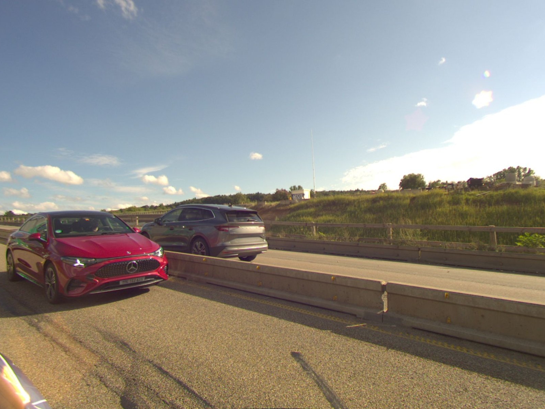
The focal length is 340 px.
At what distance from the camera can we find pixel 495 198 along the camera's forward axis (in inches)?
1581

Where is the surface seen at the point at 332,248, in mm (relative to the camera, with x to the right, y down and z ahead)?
(2367, 1673, 13177)

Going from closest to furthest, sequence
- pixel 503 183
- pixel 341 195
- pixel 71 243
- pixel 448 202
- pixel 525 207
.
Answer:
pixel 71 243 → pixel 525 207 → pixel 448 202 → pixel 503 183 → pixel 341 195

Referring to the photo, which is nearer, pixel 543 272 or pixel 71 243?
pixel 71 243

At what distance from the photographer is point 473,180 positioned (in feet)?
150

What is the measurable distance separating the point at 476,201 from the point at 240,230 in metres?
42.5

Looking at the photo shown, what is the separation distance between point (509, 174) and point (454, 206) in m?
10.9

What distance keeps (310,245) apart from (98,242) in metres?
4.39

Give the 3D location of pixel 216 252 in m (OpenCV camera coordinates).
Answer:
(-1.34, 1.12, 8.22)

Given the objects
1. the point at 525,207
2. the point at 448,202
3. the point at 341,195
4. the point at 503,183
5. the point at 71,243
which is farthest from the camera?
the point at 341,195

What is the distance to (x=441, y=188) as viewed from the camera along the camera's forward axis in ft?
152

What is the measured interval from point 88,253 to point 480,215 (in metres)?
42.0

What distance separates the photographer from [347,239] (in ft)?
44.7

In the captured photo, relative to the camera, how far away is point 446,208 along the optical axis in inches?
1661

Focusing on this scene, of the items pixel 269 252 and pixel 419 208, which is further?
pixel 419 208

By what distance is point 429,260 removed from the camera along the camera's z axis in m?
10.7

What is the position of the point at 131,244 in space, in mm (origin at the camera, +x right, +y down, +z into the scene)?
(-2817, 783, 6891)

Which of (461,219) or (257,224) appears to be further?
(461,219)

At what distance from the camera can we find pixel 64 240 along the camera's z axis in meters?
6.34

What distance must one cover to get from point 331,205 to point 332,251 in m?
46.5

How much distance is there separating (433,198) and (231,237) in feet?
146

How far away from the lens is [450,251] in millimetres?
10361

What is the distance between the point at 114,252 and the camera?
6276 millimetres
